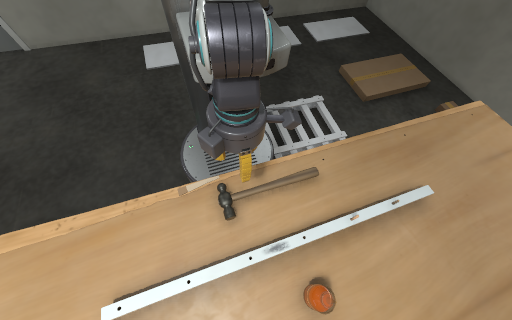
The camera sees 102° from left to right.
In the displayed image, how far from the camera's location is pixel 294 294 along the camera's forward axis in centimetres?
45.0

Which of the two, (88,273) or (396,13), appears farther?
(396,13)

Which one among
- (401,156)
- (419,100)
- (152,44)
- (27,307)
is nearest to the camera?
(27,307)

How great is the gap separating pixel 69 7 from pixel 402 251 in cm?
286.3

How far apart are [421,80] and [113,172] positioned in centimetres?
274.4

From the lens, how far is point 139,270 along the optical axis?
45.5 cm

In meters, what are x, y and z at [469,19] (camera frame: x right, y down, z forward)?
(1.912, -1.258, 1.856)

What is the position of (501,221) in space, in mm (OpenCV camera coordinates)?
(662, 166, 559)

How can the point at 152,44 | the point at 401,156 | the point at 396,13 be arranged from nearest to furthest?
1. the point at 401,156
2. the point at 152,44
3. the point at 396,13

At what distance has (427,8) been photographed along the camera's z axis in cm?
213.4

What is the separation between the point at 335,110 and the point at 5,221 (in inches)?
94.06

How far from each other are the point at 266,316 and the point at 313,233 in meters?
0.196

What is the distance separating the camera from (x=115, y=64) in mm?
1943

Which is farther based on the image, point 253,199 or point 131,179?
point 131,179

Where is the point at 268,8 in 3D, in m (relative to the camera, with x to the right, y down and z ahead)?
(0.042, -0.505, 0.691)

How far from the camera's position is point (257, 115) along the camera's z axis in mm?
289

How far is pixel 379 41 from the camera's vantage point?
2391 millimetres

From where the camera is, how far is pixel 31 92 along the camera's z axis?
67.61 inches

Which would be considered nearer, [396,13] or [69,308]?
[69,308]

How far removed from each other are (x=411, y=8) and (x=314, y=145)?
2112mm

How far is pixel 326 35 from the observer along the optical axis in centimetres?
236.0

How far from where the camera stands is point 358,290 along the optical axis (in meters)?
0.460

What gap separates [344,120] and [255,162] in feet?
3.249
